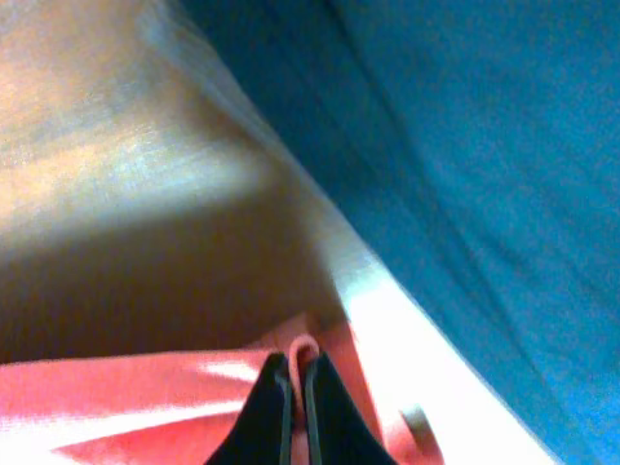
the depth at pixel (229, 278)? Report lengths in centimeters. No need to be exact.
15 cm
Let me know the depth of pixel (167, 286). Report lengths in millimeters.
148 mm
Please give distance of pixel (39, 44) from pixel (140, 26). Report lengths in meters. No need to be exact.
0.03 m
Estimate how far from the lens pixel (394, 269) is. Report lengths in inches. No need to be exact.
6 in
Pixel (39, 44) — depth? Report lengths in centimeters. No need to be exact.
12 cm
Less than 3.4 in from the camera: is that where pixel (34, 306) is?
nope
